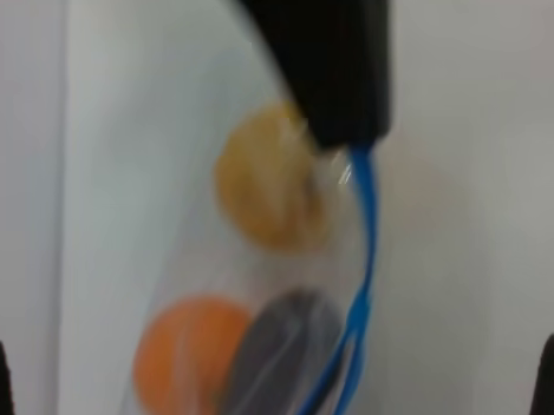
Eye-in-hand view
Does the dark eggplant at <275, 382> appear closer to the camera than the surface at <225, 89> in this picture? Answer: yes
